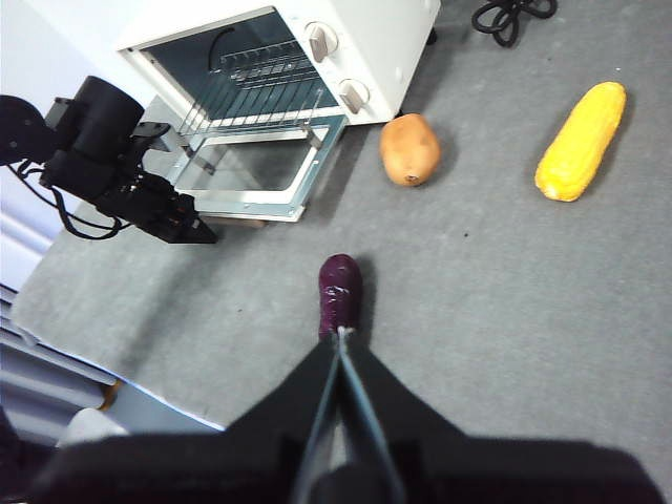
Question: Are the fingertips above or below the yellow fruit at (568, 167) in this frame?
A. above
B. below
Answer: B

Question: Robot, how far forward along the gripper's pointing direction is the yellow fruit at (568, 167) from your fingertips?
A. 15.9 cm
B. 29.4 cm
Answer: B

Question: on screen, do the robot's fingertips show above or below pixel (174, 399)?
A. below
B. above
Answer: B

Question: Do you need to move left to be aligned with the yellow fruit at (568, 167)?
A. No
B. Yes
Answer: A

